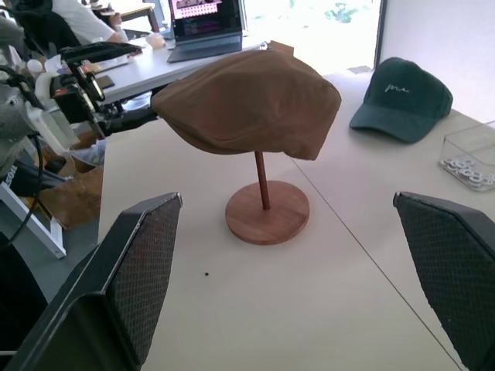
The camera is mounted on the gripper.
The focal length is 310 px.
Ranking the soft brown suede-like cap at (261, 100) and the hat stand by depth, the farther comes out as the hat stand.
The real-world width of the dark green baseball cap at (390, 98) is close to 16.6 centimeters.
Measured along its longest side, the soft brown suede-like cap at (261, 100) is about 22.7 centimeters.
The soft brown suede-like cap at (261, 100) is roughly 12.4 centimeters across.
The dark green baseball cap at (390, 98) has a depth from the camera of 67.5 centimeters.
